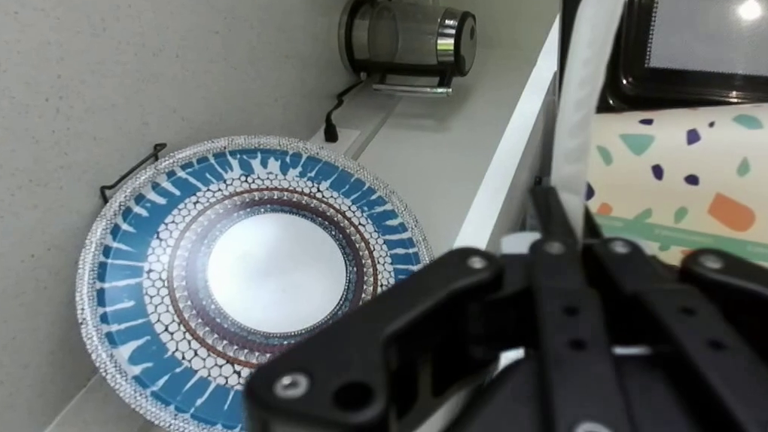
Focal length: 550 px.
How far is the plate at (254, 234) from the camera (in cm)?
71.7
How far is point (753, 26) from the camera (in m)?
0.382
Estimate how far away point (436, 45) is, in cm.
111.7
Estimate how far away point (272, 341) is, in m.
0.644
